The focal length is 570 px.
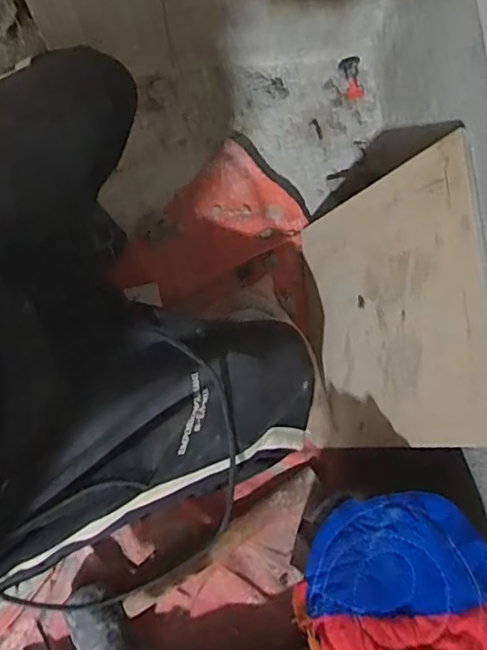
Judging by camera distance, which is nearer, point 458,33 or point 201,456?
point 201,456

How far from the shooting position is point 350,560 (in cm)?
53.8

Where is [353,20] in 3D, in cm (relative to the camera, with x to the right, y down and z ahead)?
(15.5, -43.0, 78.7)

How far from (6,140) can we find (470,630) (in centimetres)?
61.8

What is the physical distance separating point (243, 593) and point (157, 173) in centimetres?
56.7

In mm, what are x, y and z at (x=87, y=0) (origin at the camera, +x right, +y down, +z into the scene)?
(-196, -406, 689)

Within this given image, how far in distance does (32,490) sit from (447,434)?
0.379 meters

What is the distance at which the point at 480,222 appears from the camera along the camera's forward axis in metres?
0.525

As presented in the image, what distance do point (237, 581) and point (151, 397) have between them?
11.71 inches

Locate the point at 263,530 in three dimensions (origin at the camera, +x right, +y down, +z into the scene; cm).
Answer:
(2.3, 24.9, 71.9)

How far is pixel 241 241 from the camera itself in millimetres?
794

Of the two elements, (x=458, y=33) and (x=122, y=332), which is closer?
(x=122, y=332)

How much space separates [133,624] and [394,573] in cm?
29.9

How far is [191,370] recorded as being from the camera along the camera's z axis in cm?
55.7

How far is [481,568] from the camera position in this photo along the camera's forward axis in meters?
0.535

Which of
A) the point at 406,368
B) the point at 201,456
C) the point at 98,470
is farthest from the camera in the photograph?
the point at 406,368

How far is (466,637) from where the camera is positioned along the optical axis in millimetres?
521

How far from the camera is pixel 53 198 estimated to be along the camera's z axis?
1.849ft

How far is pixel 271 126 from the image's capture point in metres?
0.839

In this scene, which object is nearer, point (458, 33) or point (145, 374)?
point (145, 374)

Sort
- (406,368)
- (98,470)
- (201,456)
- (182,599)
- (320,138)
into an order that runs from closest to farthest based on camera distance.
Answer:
(98,470) → (201,456) → (406,368) → (182,599) → (320,138)

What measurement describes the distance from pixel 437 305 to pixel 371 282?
10.4 centimetres

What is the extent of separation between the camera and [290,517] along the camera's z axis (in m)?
0.716
